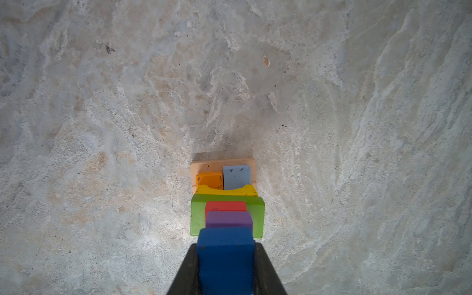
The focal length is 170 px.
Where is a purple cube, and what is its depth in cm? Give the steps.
Pixel: (218, 218)
Endpoints: (206, 218), (252, 221)
Span in the image = sqrt((252 - 206)^2 + (221 - 218)^2) = 46 px
True span ≈ 3.1 cm
Distance = focal length * true span / span in the image = 170 * 3.1 / 46 = 11.5 cm
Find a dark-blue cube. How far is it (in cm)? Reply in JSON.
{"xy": [225, 245], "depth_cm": 9.1}
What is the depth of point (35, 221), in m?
0.205
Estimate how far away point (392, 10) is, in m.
0.187
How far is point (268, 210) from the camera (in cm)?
21.3
